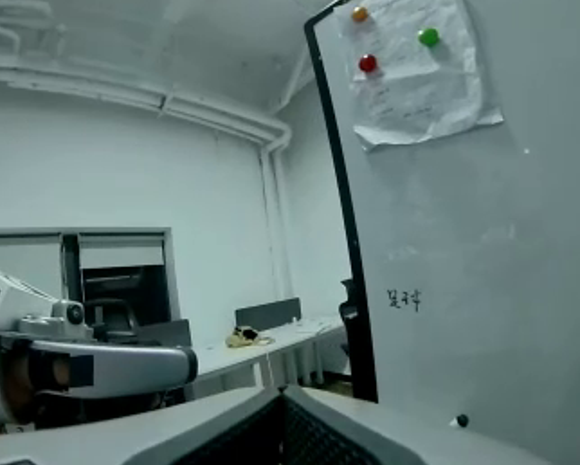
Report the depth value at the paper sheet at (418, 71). Approximately 0.345m
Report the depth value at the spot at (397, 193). Approximately 0.373m
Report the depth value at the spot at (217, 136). Approximately 2.719m
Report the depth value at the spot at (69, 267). Approximately 1.686m
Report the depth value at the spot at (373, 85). Approximately 0.394m
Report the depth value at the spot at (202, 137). Approximately 2.597m
